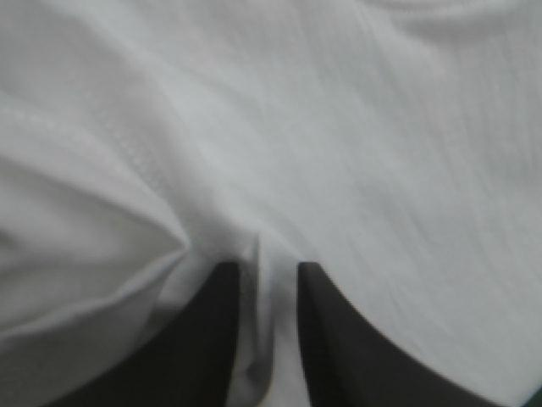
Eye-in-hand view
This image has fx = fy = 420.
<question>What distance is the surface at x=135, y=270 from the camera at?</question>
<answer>Around 114 millimeters.</answer>
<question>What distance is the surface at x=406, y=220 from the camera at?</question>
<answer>Around 150 millimeters.</answer>
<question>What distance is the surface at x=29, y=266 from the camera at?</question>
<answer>Around 100 millimeters.</answer>
